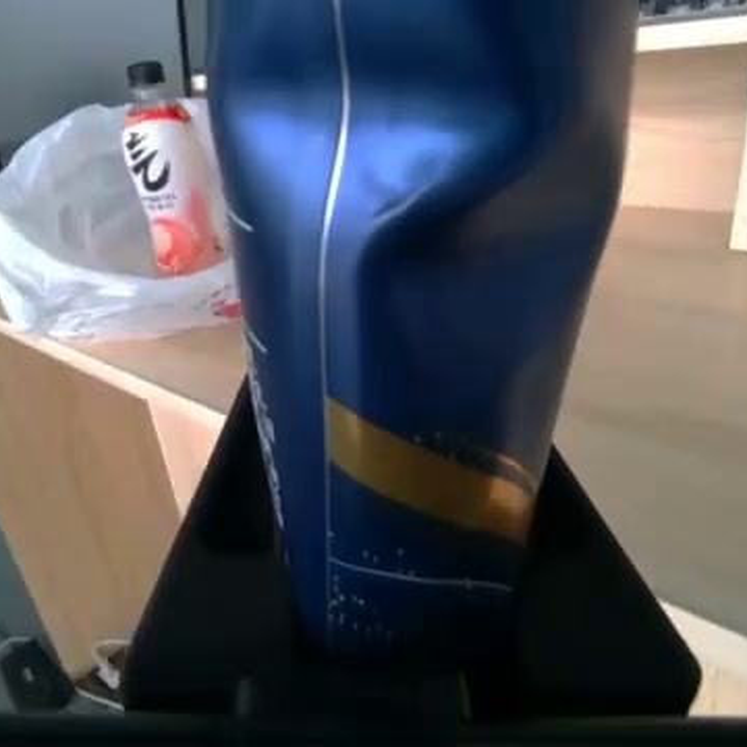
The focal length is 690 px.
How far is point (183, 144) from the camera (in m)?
0.576
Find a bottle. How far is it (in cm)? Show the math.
Position in the image: (160, 142)
Edge pixels: (132, 177), (204, 156)
Size in the image = sqrt((204 - 132)**2 + (177 - 156)**2) = 75 px
Actual size ~ 6.5 cm
Distance = focal length * actual size / size in the image = 690 * 6.5 / 75 = 59.8 cm
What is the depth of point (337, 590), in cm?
6.8
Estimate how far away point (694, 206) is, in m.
0.655
